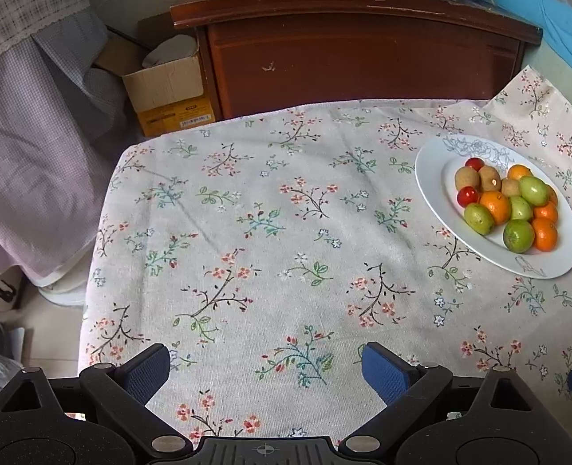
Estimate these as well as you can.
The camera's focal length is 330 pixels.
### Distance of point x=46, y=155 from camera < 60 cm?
Yep.

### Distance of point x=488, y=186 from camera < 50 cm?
Yep.

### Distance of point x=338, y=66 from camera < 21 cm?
Nope.

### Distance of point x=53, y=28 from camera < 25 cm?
Nope.

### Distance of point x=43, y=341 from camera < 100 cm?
Yep.

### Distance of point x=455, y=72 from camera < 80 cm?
Yep.

